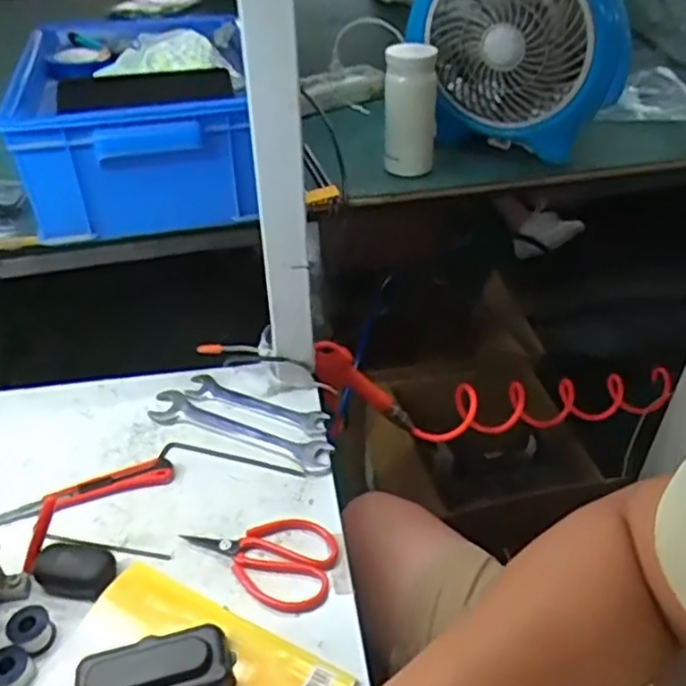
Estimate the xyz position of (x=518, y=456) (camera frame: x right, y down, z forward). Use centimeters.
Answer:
(32.6, 21.2, 128.4)

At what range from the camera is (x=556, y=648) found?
0.354 m

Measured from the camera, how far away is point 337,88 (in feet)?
3.158

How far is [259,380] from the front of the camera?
72.1cm

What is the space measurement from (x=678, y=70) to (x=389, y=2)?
647mm

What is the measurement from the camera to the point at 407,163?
0.781 metres

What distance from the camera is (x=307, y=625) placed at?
52.9cm

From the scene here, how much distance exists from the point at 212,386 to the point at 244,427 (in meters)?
0.072

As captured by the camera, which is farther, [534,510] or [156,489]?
[534,510]

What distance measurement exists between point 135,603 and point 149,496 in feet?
0.347

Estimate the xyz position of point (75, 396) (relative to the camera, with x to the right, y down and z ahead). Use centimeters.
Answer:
(-27.3, 5.4, 70.3)

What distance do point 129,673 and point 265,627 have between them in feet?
0.337

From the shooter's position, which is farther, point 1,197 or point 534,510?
point 534,510

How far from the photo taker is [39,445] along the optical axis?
26.05 inches

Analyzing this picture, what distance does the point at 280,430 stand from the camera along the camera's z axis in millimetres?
680

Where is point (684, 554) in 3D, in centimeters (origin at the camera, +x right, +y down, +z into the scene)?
(15.8, 9.8, 31.9)

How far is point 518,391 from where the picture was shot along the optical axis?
3.259 ft

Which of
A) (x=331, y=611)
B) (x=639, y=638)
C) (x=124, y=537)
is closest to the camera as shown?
(x=639, y=638)

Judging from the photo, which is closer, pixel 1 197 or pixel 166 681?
pixel 166 681

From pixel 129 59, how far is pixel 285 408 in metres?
0.400

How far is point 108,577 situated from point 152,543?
0.048m

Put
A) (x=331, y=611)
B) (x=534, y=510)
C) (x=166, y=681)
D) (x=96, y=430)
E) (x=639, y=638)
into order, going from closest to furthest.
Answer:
(x=639, y=638)
(x=166, y=681)
(x=331, y=611)
(x=96, y=430)
(x=534, y=510)

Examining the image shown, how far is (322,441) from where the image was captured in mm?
662
